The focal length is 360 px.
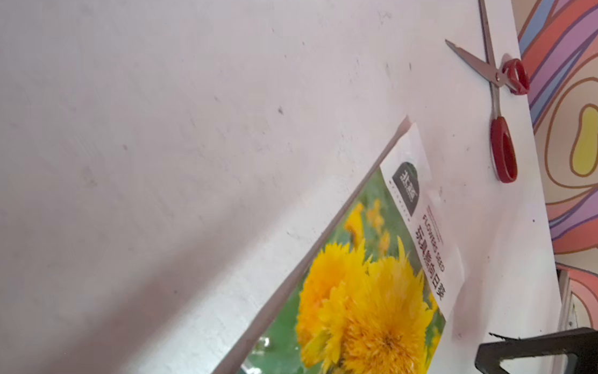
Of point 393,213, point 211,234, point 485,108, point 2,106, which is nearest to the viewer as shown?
point 2,106

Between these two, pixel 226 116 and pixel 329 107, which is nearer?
pixel 226 116

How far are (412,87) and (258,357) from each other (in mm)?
162

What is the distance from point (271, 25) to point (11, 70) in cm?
8.0

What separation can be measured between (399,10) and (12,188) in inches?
7.64

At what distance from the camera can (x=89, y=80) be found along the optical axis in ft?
0.318

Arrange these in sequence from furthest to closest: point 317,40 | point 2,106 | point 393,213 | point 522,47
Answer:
point 522,47 → point 393,213 → point 317,40 → point 2,106

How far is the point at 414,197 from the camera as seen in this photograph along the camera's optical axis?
0.205 metres

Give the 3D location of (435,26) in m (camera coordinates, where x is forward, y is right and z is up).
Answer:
(0.237, 0.091, 0.098)

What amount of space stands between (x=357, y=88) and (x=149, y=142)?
10.3 centimetres

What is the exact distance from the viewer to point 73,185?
0.092 meters

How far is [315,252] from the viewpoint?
14.7 cm

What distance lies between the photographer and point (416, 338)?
0.639 ft

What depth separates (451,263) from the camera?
233mm

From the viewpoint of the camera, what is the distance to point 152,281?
103mm

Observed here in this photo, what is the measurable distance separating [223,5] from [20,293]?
0.095 meters

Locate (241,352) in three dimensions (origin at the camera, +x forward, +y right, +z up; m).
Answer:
(0.120, -0.019, -0.052)

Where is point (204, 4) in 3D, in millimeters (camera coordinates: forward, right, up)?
(121, -29, 53)

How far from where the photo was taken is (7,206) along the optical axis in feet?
0.276

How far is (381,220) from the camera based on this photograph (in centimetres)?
18.0

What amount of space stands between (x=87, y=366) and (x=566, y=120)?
0.555m

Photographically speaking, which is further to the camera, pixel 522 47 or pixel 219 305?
pixel 522 47

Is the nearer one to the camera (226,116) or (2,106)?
(2,106)
